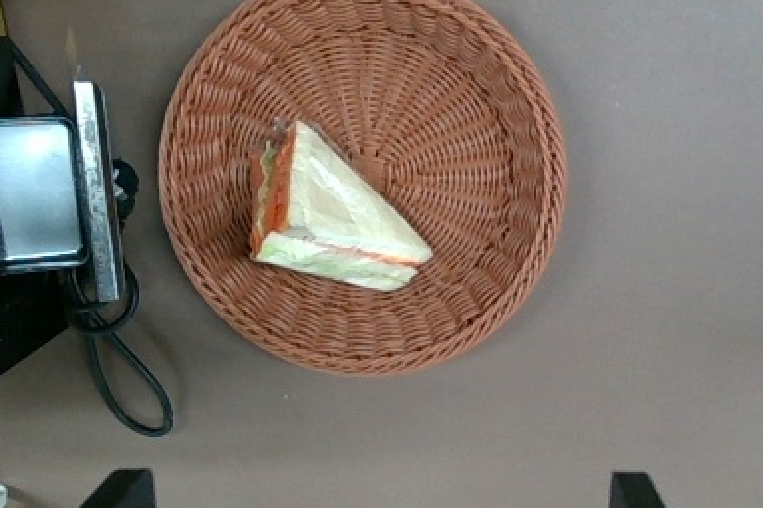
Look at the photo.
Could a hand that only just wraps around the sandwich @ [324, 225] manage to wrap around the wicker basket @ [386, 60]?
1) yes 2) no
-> 2
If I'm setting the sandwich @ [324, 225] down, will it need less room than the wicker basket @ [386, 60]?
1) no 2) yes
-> 2
